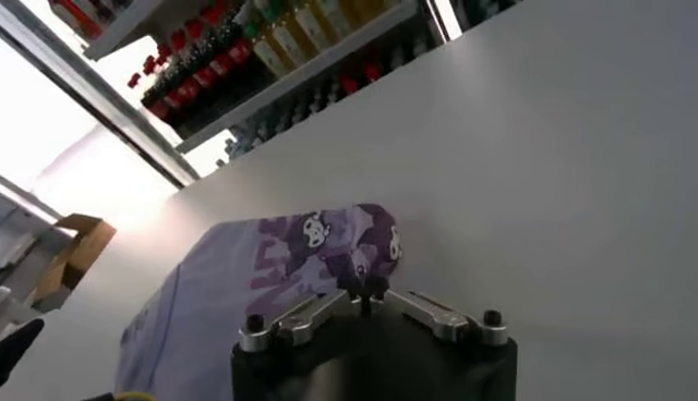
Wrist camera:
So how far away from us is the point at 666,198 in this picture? 0.177 m.
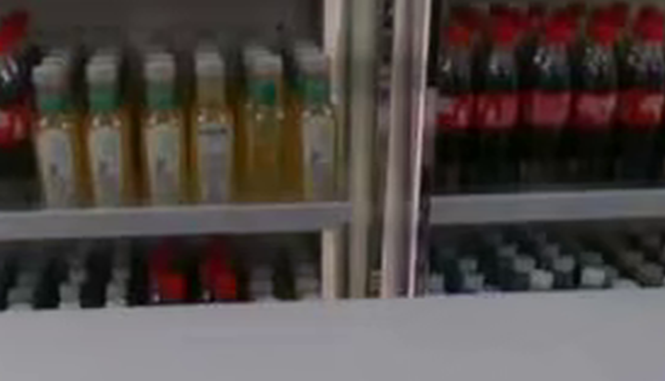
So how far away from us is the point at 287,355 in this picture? 0.524 m.
